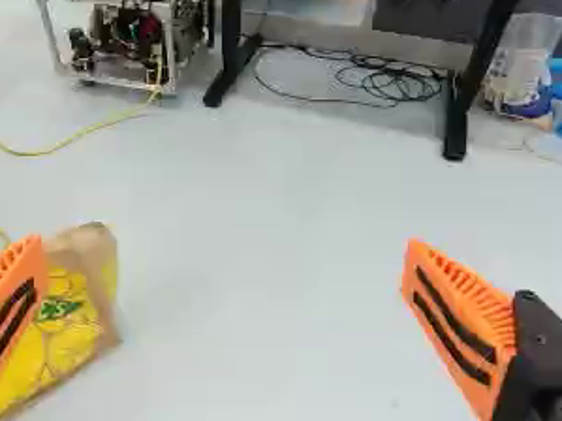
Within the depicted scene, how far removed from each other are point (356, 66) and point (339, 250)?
0.994 metres

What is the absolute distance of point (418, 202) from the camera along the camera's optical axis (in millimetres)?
1415

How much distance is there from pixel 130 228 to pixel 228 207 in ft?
0.941

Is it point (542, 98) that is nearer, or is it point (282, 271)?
point (282, 271)

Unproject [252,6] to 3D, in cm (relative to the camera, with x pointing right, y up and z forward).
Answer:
(-11.4, 85.8, 181.5)

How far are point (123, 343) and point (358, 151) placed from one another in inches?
37.57

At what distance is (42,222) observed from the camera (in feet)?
4.001

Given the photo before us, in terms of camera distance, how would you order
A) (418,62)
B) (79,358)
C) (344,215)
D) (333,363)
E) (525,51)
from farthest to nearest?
(418,62) > (525,51) > (344,215) > (333,363) > (79,358)

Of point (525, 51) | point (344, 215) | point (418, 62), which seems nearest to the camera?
point (344, 215)

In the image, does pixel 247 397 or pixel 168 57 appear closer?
pixel 247 397

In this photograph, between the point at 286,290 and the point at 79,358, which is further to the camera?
the point at 286,290

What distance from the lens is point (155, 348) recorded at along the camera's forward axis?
1.030m

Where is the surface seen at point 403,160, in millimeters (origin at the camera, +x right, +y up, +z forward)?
(400, 168, 1540)

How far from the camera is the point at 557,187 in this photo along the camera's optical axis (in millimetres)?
1518

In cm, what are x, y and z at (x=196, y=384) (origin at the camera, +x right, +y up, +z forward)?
(-18.2, -36.7, 99.0)

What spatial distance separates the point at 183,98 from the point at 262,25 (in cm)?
57.4

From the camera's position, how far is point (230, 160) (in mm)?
1466

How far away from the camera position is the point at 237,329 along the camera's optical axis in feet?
3.554

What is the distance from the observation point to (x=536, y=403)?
126mm

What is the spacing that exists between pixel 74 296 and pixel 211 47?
133.5 cm

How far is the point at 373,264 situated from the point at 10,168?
114.2 centimetres

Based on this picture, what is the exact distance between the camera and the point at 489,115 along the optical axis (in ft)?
5.733

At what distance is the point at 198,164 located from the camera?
4.723 ft
